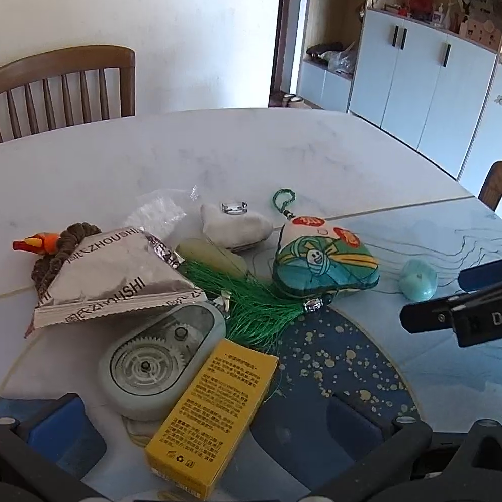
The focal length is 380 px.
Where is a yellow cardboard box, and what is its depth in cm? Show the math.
Pixel: (213, 414)
Opposite edges: (182, 395), (245, 433)
Span in the image = sqrt((245 - 182)^2 + (433 - 395)^2) = 74 px
Physical span ≈ 3.2 cm
Depth = focal length * physical span / span in the image = 380 * 3.2 / 74 = 16.4 cm
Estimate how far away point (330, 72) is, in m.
2.243
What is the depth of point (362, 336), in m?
0.230
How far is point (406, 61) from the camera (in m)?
1.643
